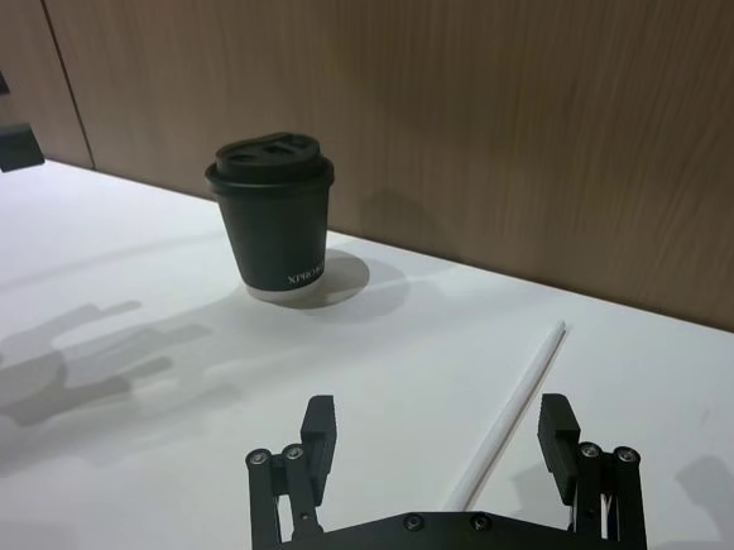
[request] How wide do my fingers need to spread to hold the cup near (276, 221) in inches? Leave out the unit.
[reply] 3.0
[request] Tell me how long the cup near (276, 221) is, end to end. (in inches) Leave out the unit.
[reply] 4.4
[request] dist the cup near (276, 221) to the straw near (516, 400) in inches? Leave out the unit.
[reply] 7.6
